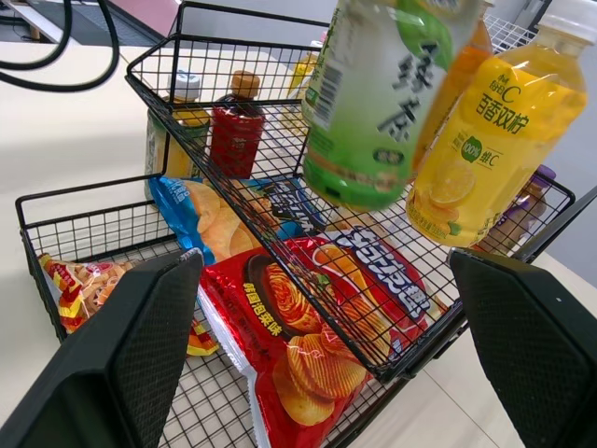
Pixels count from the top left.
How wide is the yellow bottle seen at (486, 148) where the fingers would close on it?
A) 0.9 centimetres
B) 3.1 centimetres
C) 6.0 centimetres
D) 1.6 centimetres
C

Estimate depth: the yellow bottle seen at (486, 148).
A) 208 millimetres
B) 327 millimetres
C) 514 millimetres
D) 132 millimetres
A

